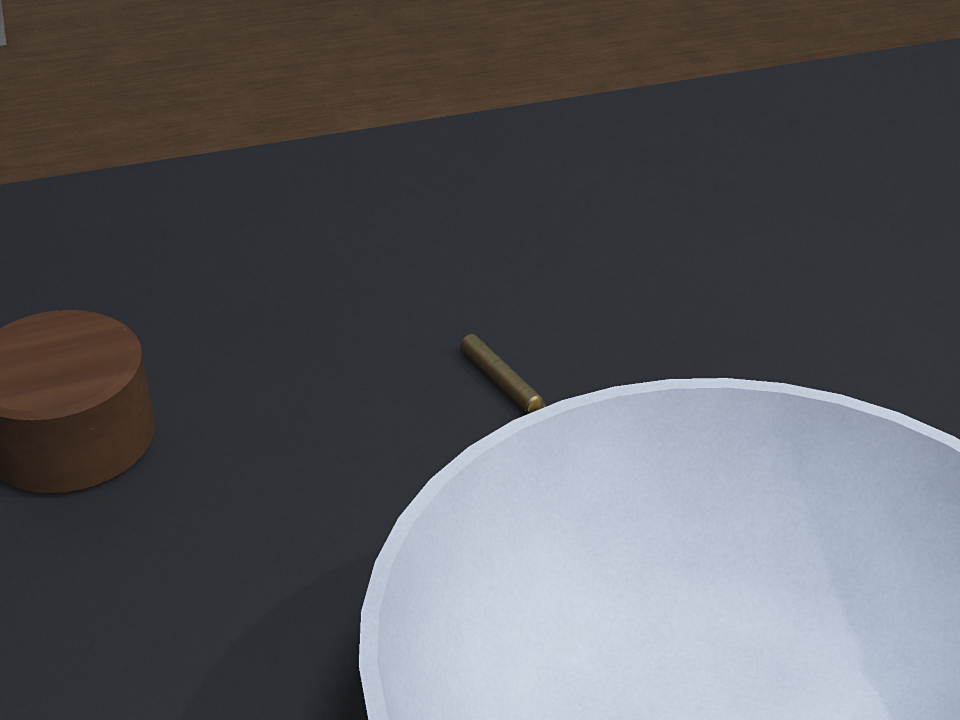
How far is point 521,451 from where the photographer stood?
27.8 cm

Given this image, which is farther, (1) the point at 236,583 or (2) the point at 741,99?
(2) the point at 741,99

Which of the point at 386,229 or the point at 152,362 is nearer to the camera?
the point at 152,362

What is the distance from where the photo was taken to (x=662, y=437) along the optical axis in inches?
11.41

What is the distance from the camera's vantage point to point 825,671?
27.8cm

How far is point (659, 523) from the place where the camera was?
292 mm

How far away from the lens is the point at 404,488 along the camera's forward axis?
324mm

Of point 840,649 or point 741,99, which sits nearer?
point 840,649

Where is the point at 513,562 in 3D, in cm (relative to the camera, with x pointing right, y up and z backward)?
(0.6, -3.9, -27.9)

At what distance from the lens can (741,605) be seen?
0.946 feet

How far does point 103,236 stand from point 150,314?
42 millimetres

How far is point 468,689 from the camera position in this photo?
0.856 feet

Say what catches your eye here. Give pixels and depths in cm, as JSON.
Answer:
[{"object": "cylinder", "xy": [71, 401], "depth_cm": 31.0}]

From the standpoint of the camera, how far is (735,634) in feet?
0.934

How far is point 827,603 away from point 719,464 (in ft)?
0.113

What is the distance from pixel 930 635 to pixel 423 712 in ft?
0.325

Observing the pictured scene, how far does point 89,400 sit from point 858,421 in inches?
6.33

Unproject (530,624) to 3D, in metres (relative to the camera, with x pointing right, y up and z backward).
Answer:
(0.010, -0.051, -0.277)
